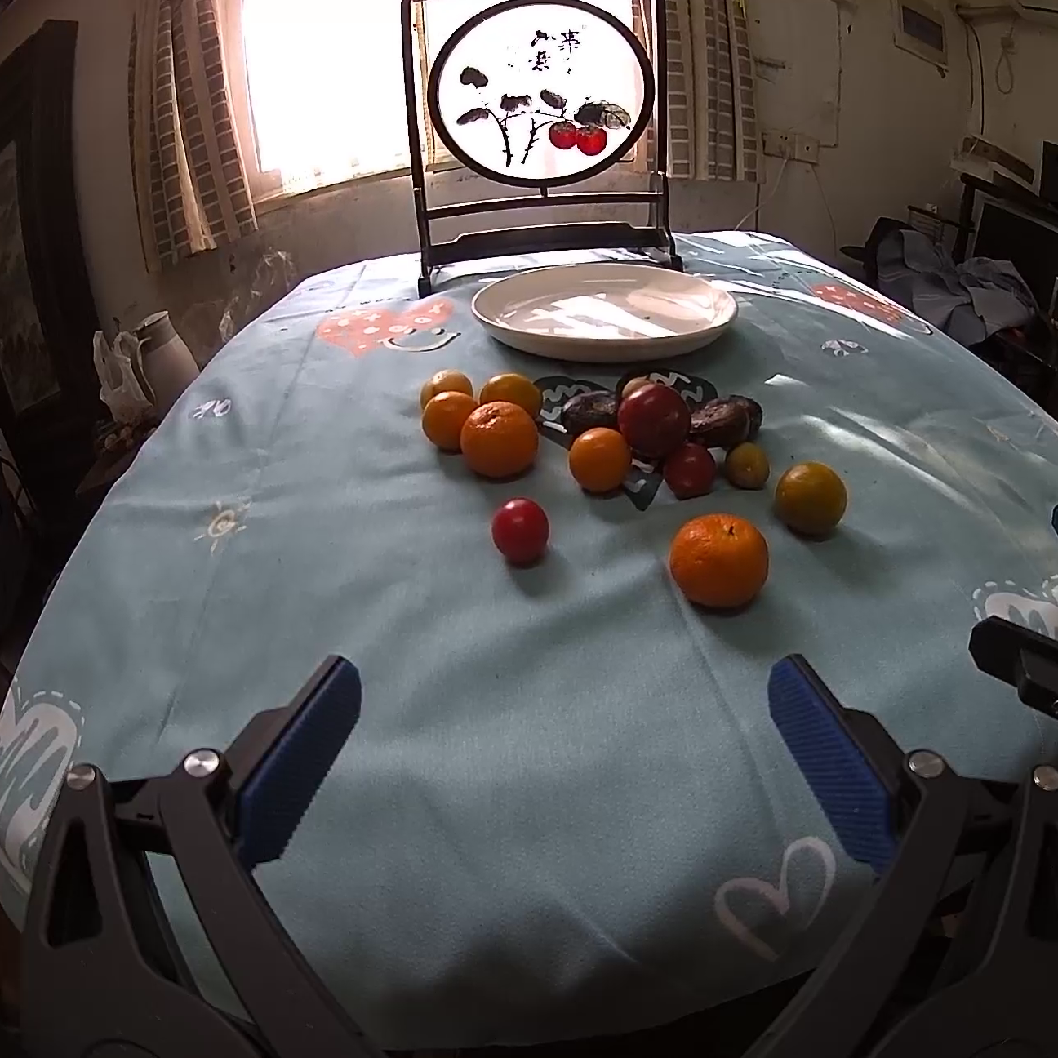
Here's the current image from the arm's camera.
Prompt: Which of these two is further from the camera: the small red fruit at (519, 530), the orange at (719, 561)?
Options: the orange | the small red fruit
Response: the small red fruit

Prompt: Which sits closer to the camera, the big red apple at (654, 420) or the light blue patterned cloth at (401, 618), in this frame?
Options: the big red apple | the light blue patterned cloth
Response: the light blue patterned cloth

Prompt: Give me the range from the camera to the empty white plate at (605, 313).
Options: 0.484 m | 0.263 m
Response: 0.484 m

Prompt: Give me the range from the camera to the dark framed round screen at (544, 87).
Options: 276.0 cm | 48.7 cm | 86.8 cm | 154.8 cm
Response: 48.7 cm

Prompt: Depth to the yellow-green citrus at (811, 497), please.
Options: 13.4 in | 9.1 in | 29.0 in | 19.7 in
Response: 9.1 in

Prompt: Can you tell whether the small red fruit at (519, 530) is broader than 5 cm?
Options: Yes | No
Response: No

